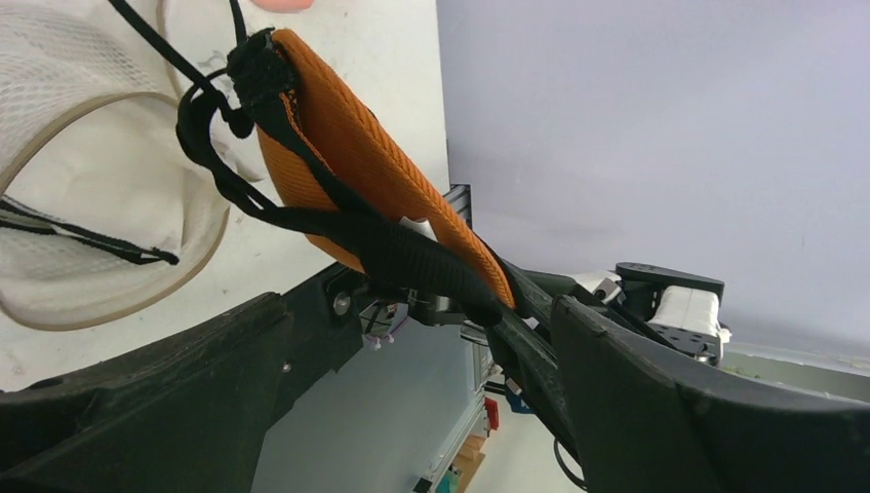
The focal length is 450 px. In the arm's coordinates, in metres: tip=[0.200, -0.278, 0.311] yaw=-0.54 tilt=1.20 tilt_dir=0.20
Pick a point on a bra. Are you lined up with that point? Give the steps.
Bra: at (359, 154)
Spot straight below the gripper: (76, 239)
Gap right in the image ≈ -0.019 m (measured in the arm's xy plane; from this camera angle, the point appears right of the landing spot)
Gap up in the image ≈ 0.048 m
Image right, in the arm's axes = (cos(yaw), sin(yaw)) = (cos(-0.54), sin(-0.54)) = (0.858, -0.514)
Image up, in the arm's axes = (-sin(yaw), cos(yaw)) = (0.514, 0.858)
Move = gap right × image right + gap up × image up = -0.019 × (0.858, -0.514) + 0.048 × (0.514, 0.858) = (0.008, 0.051) m
New position = tip + move = (0.200, -0.278) + (0.008, 0.051) = (0.208, -0.227) m
Length of the move = √(0.008² + 0.051²) = 0.052 m
Lined up (within 0.02 m)? 0.052 ≥ 0.02, so no
